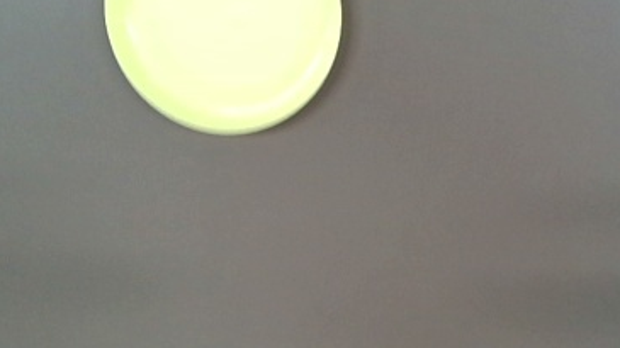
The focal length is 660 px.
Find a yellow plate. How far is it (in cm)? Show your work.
Position in the image: (223, 11)
Endpoints: (104, 10), (342, 10)
Size in pixels = 342 - 104 = 238 px
Actual size ~ 18.6 cm
Depth = focal length * actual size / size in pixels = 660 * 18.6 / 238 = 51.6 cm
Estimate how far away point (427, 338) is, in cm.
59.0
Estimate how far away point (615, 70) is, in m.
0.533
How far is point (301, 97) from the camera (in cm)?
52.9
